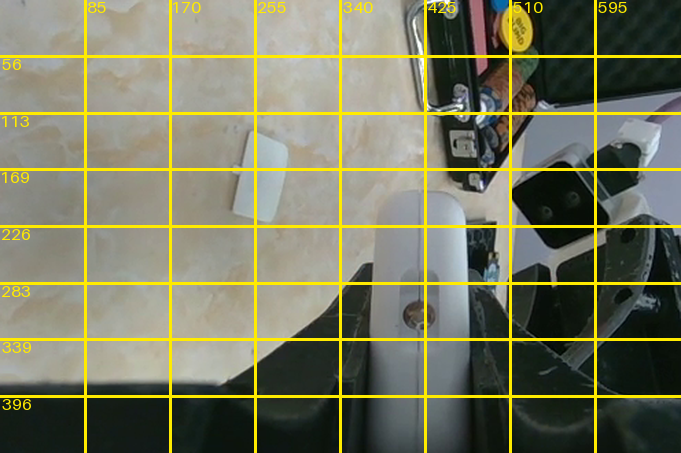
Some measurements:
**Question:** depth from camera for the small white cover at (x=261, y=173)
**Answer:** I'd estimate 352 millimeters.

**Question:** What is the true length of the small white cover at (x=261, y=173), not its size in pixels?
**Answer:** It measures roughly 50 millimeters.

